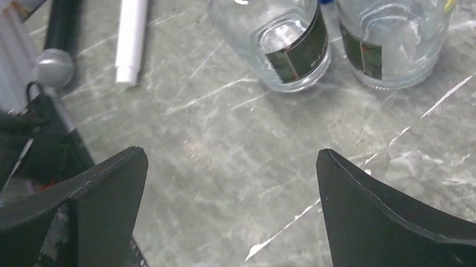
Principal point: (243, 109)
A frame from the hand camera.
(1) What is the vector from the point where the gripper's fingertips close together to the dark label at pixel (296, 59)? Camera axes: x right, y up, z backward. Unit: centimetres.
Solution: (5.4, 6.4, -19.0)
